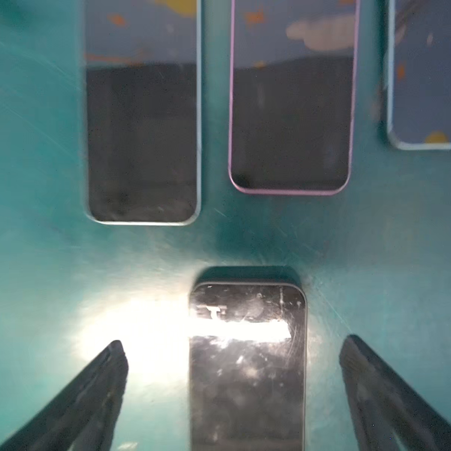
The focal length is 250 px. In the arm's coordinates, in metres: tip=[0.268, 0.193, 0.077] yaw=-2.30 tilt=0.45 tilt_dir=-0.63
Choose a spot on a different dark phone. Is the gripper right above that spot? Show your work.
Different dark phone: pixel (248, 318)
Going straight down, the gripper lands at: (231, 293)
Gap right in the image ≈ 0.011 m
Gap up in the image ≈ -0.015 m
Image right, in the arm's axes = (cos(yaw), sin(yaw)) = (cos(-2.30), sin(-2.30)) = (-0.666, -0.746)
Image up, in the arm's axes = (-sin(yaw), cos(yaw)) = (0.746, -0.666)
Move = gap right × image right + gap up × image up = 0.011 × (-0.666, -0.746) + (-0.015) × (0.746, -0.666) = (-0.019, 0.002) m
Goal = tip + move = (0.268, 0.193) + (-0.019, 0.002) = (0.249, 0.195) m
Distance to move = √((-0.019)² + 0.002²) = 0.019 m
Lined up (within 0.02 m)? 0.019 < 0.02, so yes
